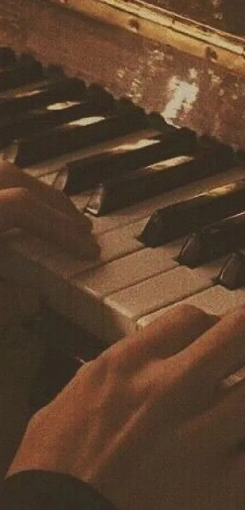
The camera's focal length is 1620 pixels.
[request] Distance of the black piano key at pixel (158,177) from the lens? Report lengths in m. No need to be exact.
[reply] about 0.88 m
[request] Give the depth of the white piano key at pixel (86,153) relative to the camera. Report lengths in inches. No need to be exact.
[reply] about 36 in
